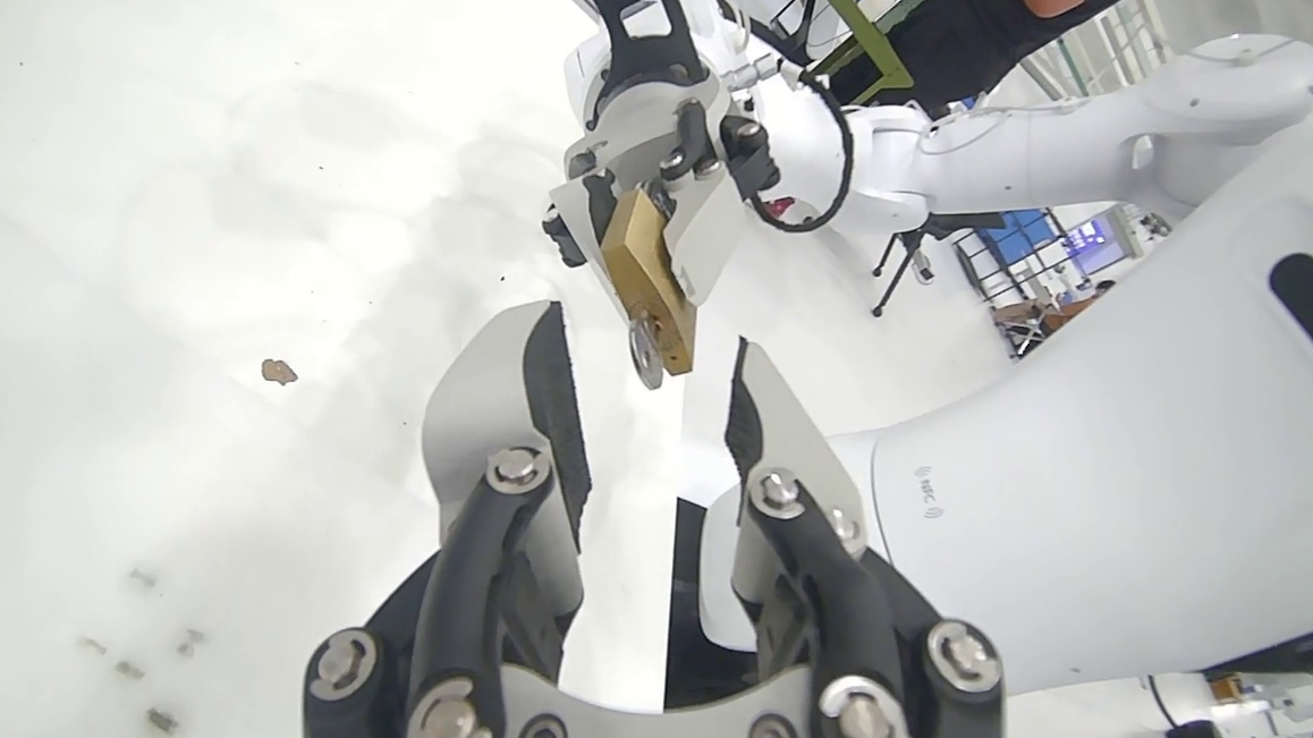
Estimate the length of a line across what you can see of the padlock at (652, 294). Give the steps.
True size ≈ 5.1 cm
Opposite edges: (621, 198), (677, 373)
Size in pixels = √((677 - 621)² + (373 - 198)²) = 184 px
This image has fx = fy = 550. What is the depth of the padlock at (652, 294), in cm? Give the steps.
Distance = focal length × true size / size in pixels = 550 × 5.1 / 184 = 15.2 cm
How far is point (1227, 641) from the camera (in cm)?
26.2
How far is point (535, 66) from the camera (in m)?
0.495
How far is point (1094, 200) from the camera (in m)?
0.462
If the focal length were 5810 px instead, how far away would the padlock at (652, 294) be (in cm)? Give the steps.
Distance = focal length × true size / size in pixels = 5810 × 5.1 / 184 = 161.0 cm
